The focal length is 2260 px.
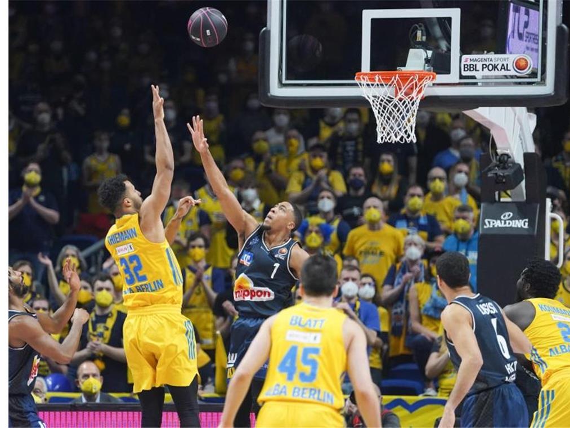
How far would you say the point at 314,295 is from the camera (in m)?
12.0

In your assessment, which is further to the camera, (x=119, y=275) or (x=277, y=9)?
(x=119, y=275)

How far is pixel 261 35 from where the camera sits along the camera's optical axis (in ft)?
59.8

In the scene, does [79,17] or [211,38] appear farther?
[79,17]

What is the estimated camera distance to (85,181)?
28.4 m

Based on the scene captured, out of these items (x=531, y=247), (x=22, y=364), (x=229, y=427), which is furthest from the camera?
(x=531, y=247)

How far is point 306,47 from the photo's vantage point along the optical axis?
21327mm

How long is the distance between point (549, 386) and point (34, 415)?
354 cm

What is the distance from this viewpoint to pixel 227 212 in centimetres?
1680

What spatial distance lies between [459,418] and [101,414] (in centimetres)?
327

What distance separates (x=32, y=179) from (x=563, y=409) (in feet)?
40.7

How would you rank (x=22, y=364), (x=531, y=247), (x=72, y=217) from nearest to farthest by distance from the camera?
(x=22, y=364)
(x=531, y=247)
(x=72, y=217)

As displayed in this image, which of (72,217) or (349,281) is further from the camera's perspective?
(72,217)

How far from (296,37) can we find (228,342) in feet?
11.5

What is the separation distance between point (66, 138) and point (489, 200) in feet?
35.4

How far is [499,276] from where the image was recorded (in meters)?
19.2

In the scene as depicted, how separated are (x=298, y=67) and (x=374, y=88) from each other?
11.4m

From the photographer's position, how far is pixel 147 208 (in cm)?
1557

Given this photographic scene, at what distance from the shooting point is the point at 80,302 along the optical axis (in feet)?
77.6

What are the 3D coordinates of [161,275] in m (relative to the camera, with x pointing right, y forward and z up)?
(-0.86, 15.70, -0.42)

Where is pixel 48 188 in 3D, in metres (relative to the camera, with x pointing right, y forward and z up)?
(-2.85, 27.25, 0.30)

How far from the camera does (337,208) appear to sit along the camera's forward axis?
86.1ft

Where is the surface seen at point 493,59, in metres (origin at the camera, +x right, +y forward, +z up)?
(1.65, 17.88, 1.22)
